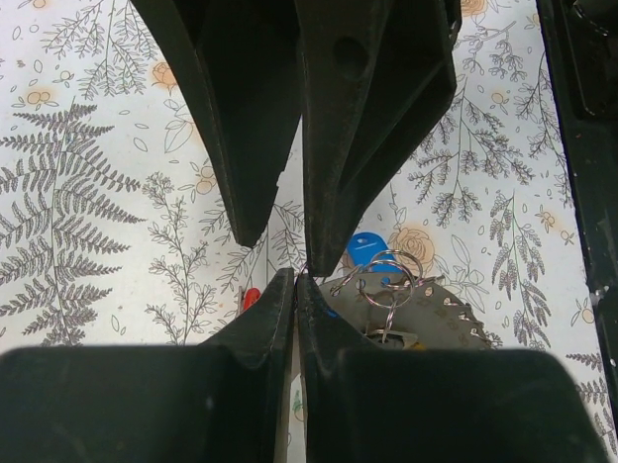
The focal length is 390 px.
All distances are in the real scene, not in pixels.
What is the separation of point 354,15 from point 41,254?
216 millimetres

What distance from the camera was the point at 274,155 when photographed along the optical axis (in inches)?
5.82

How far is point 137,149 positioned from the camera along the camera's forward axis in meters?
0.24

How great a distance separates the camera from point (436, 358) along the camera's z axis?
0.03 m

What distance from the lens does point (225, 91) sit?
0.367 feet

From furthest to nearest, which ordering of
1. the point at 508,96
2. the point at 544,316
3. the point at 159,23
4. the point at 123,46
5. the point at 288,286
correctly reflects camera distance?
the point at 508,96 > the point at 123,46 > the point at 544,316 > the point at 288,286 > the point at 159,23

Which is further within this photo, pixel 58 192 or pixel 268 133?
pixel 58 192

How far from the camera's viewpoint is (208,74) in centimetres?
10.5

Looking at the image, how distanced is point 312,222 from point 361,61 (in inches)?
2.02

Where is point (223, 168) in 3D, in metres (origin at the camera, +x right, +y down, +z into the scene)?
(-0.028, -0.020, 0.126)

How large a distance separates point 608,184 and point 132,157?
322 mm

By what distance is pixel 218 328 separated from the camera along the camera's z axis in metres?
0.21

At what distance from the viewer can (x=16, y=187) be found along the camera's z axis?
221 mm

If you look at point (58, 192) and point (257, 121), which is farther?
point (58, 192)

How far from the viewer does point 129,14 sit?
0.884 feet

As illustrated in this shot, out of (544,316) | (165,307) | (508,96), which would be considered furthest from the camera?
(508,96)

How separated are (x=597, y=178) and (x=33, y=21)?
0.41 m

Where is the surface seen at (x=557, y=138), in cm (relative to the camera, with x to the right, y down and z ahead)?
(17.8, -6.7, 28.0)

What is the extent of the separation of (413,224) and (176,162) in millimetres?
152

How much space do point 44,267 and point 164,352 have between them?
0.22 metres

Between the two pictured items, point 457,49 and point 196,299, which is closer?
point 196,299

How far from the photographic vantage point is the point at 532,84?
0.964 feet

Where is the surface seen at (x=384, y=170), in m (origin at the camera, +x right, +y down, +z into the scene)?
(0.026, -0.021, 0.137)
